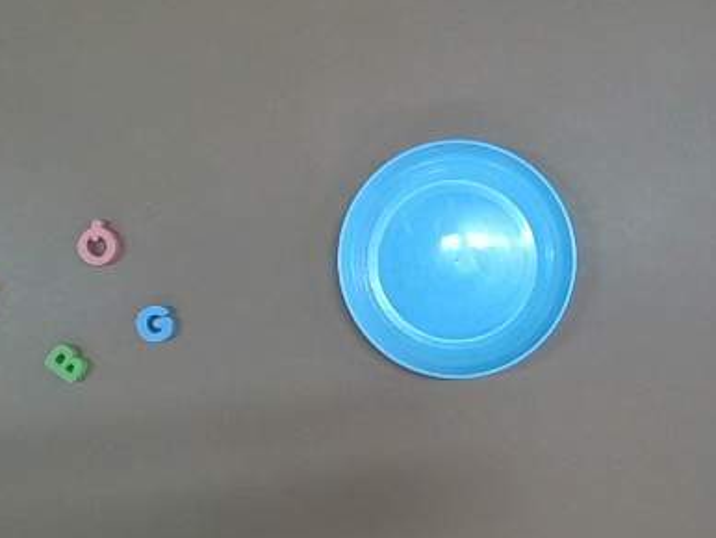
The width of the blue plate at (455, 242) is 0.198 m.
